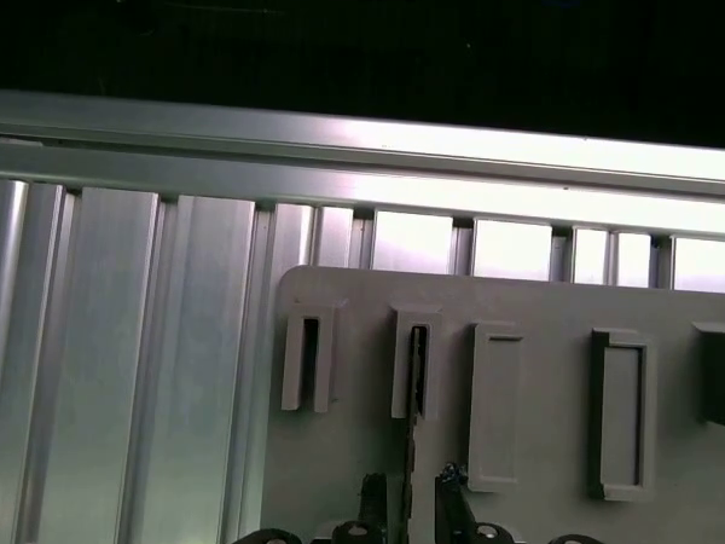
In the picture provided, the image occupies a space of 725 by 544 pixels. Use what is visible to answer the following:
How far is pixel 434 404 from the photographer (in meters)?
0.156

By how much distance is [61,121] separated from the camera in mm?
188

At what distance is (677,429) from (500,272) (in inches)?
3.48

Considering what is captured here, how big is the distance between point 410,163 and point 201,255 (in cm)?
9.0

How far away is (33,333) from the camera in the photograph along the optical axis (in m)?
0.186

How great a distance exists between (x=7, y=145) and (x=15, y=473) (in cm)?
12.9

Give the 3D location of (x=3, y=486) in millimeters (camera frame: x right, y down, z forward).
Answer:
(-139, 83, 184)

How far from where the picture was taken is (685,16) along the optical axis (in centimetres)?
90.8

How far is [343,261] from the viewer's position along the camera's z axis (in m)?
0.188

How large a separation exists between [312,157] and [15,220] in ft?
0.395

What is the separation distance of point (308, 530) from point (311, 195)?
127mm

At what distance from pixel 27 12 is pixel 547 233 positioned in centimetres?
113.3

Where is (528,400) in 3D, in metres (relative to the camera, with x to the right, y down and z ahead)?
(0.062, 0.048, 0.178)

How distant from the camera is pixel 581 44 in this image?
2.964ft

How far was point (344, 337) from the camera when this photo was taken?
0.590ft

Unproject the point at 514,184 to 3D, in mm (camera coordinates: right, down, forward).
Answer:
(60, -35, 190)

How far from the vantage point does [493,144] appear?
18.8cm

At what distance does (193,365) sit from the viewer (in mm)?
185
